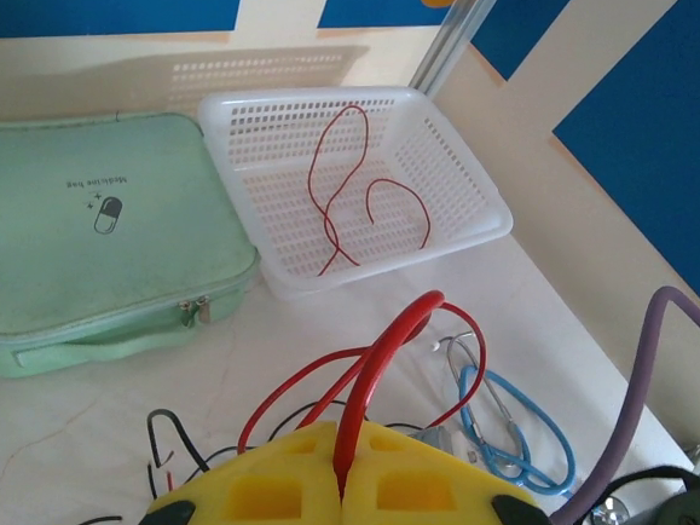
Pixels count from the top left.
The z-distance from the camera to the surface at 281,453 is 7.7cm.
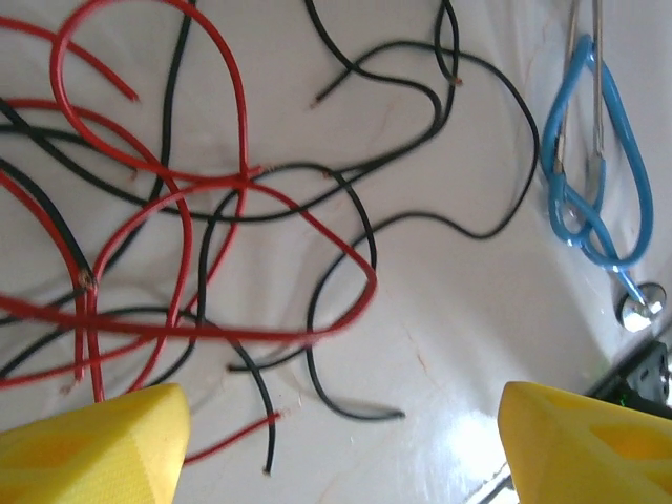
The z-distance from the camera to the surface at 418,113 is 22.3cm.
